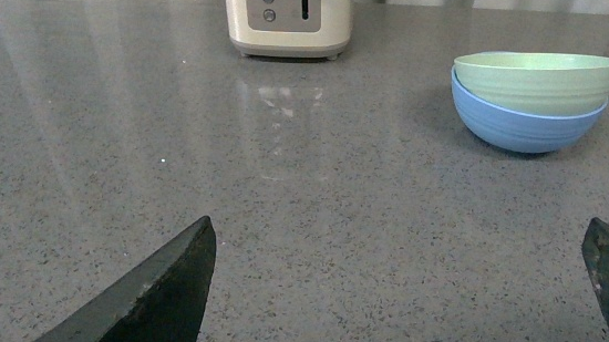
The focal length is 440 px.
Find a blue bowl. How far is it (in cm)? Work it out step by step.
Location: (507, 128)
Edges: (455, 103), (587, 131)
Span in the image = sqrt((587 - 455)^2 + (131 - 103)^2) = 135 px
Actual span: about 11.2 cm
Distance = focal length * actual span / span in the image = 440 * 11.2 / 135 = 36.5 cm
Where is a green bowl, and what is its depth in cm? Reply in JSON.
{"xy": [533, 83], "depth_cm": 34.3}
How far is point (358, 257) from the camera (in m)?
0.287
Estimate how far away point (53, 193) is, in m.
0.329
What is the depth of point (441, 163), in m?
0.380
